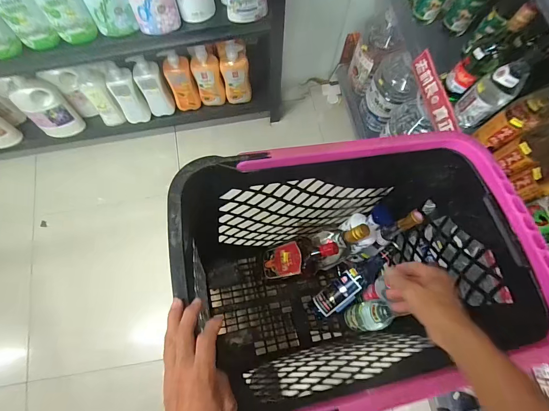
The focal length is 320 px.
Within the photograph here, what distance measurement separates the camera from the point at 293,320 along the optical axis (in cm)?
84.8

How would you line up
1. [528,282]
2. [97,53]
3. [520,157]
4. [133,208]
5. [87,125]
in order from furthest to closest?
1. [133,208]
2. [87,125]
3. [97,53]
4. [520,157]
5. [528,282]

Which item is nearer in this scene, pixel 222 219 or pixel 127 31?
pixel 222 219

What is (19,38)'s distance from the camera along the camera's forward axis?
0.778 meters

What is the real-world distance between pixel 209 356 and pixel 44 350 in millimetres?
1084

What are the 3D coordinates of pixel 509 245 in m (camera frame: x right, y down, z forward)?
(0.393, 0.067, 0.581)

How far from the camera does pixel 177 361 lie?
350 mm

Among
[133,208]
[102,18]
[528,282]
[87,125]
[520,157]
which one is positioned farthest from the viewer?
[133,208]

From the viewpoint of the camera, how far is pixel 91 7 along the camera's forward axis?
758mm

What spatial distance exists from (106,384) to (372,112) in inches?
52.51

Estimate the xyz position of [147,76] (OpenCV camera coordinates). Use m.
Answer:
(-0.419, -0.423, 1.033)

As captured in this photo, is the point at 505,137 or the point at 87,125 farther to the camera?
the point at 87,125

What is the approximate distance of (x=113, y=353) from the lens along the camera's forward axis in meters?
1.123

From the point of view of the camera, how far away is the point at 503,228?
586mm

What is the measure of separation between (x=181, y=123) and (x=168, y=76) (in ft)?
0.797

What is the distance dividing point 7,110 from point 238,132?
2.835 ft

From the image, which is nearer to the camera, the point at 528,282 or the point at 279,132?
the point at 528,282

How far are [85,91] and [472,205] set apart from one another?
1.161 metres

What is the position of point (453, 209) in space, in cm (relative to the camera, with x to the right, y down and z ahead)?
(35.1, 0.8, 67.4)

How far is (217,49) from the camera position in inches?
40.62

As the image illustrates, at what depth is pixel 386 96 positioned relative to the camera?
40.61 inches

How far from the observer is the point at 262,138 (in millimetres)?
1454

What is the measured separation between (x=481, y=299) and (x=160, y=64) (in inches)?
41.11
